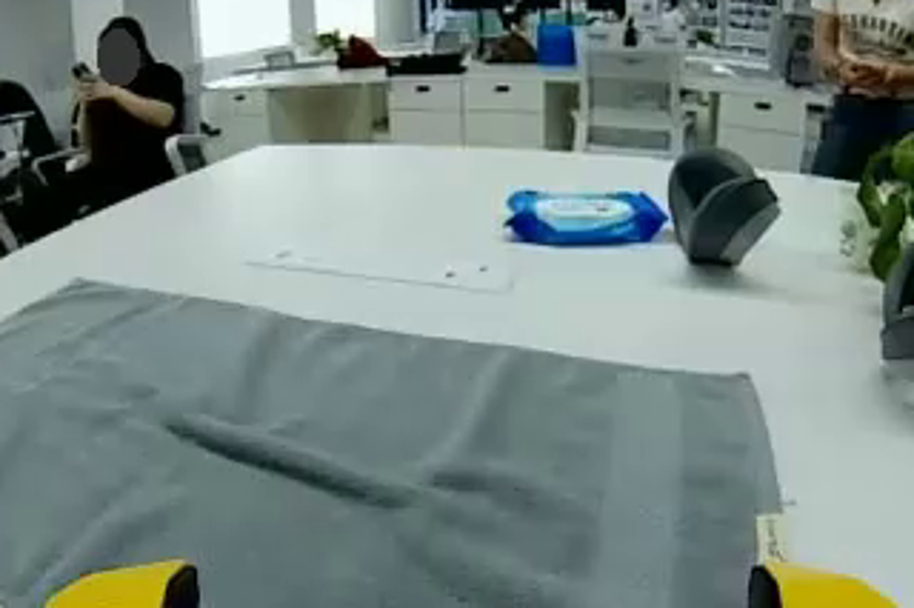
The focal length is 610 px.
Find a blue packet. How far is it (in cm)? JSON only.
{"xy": [552, 221], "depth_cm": 64.5}
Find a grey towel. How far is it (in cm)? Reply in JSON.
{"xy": [469, 552], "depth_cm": 27.4}
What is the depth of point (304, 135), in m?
3.52
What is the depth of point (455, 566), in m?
0.27
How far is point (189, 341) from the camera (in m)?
0.48
